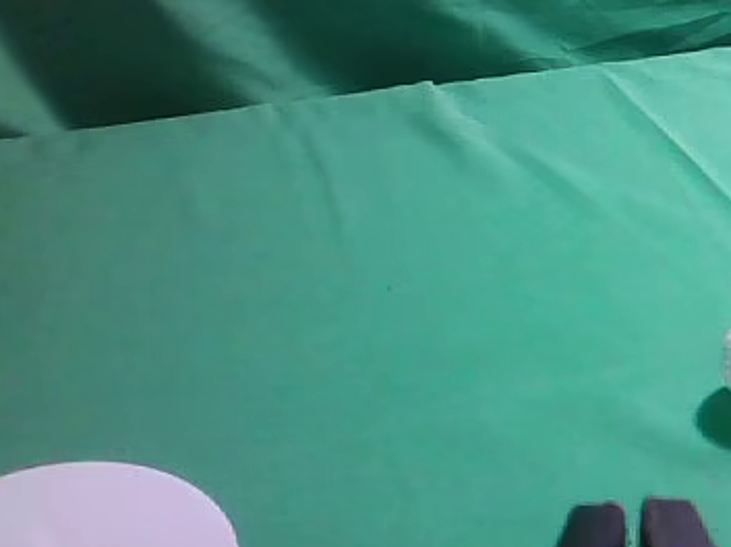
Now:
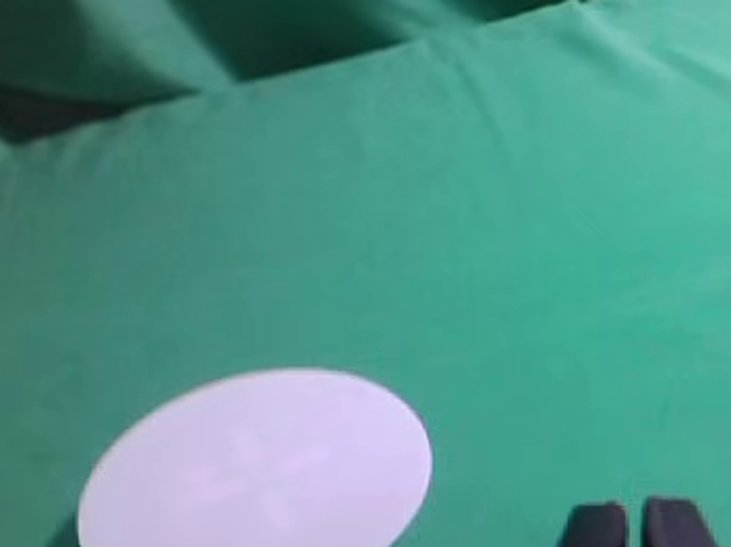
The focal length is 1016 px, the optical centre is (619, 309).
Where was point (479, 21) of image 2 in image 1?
[332, 92]
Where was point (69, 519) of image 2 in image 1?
out of view
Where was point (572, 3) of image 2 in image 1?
[426, 85]
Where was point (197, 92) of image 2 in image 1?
[21, 136]
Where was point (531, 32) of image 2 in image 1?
[382, 109]
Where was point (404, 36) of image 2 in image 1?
[253, 99]
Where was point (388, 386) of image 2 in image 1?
[200, 481]
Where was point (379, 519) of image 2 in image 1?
out of view
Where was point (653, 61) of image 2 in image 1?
[501, 155]
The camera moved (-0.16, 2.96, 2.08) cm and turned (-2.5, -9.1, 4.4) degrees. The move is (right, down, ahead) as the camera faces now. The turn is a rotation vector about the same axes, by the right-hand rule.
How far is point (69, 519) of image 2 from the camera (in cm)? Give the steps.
Same point in image 1: out of view, so can't triangulate
Estimated depth ~ 37.7 cm
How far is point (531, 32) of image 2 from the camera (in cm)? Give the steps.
Same point in image 1: (382, 109)
Lens distortion: small
With the camera's turn undone = (382, 109) rotated by (2.5, 9.1, -4.4) degrees = (530, 81)
Parallax in y = 81 - 32 = 49 px
Pixels from centre = 81 - 309 = -228 px
Depth = (focal length * move down - pixels from centre * move ahead) / parallax = (1016 * 2.96 - (-228) * 2.08) / 49 = (3007.36 - (-474.24)) / 49 = 3481.6 / 49 = 71.1 cm
